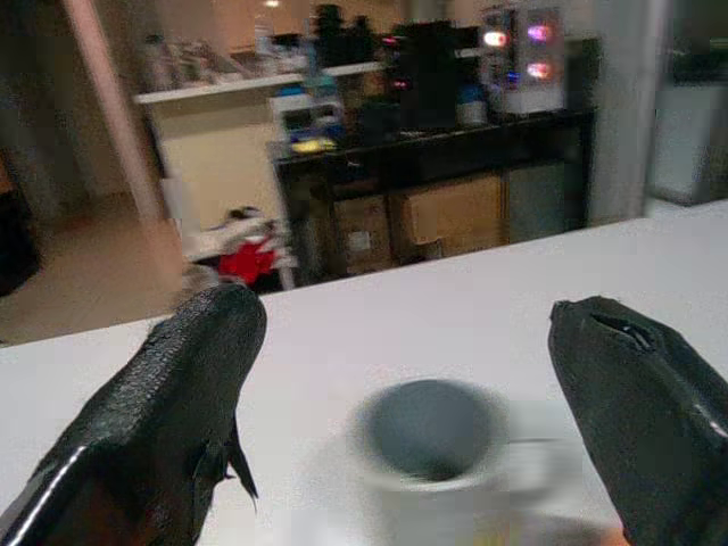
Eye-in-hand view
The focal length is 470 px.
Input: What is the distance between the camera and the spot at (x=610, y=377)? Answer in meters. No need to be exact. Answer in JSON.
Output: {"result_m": 0.08}
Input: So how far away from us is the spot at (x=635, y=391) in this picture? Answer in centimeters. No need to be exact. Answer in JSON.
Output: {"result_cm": 7}
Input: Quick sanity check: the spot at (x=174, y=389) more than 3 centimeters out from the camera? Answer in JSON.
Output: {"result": true}
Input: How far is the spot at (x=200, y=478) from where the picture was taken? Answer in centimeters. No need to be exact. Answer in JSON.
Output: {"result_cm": 7}
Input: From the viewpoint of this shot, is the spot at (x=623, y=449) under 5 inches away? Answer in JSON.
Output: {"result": true}
